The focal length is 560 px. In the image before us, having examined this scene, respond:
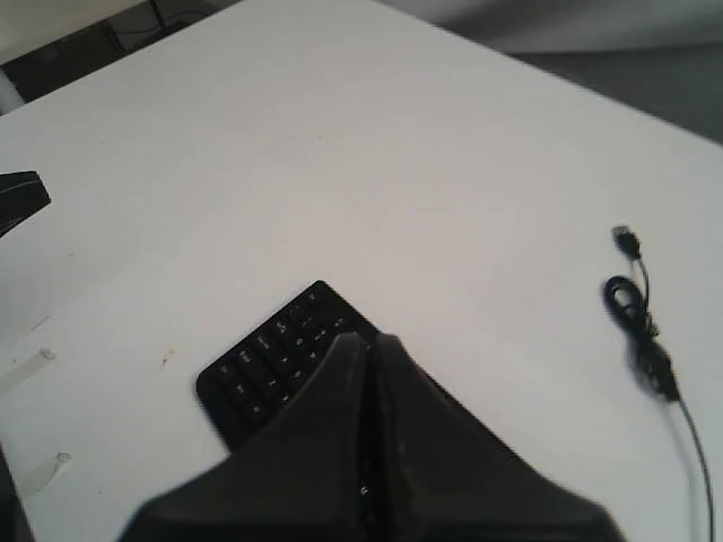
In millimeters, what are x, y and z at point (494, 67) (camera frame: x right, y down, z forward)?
(175, -239, 737)

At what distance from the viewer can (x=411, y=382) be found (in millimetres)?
93

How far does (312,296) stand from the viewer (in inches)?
19.77

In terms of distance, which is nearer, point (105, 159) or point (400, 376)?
point (400, 376)

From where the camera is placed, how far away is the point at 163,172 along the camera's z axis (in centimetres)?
68.4

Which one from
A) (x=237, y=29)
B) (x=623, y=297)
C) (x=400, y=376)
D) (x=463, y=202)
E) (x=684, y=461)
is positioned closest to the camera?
(x=400, y=376)

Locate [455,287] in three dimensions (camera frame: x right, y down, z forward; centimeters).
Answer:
(8.8, 3.6, 51.8)

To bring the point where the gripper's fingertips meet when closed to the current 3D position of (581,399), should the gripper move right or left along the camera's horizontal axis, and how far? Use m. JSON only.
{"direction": "right", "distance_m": 0.170}

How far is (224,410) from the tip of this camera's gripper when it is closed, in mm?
362

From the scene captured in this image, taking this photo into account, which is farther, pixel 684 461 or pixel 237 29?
pixel 237 29

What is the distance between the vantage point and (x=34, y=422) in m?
0.48

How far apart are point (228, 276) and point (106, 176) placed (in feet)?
0.83

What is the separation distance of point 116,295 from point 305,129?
0.984 ft

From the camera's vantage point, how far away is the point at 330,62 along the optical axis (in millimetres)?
799

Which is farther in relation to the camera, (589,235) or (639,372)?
(589,235)

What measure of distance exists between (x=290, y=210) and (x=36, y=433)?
31.0 cm

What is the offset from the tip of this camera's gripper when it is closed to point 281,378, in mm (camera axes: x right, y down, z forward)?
(-66, 73, 335)

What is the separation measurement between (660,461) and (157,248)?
49.8cm

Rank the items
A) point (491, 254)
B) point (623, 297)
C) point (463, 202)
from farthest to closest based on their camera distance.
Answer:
point (463, 202) → point (491, 254) → point (623, 297)

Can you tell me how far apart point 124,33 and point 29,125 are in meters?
1.75

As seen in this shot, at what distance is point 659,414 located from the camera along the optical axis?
425 millimetres

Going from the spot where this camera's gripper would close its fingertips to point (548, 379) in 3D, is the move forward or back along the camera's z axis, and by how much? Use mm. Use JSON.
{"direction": "forward", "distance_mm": 331}

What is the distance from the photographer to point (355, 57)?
31.48 inches

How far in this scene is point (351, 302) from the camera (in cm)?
52.2

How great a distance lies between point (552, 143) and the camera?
2.061ft

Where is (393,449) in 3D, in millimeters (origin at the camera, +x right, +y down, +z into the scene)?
(4, 26, 72)

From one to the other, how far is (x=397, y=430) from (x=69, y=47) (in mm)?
2709
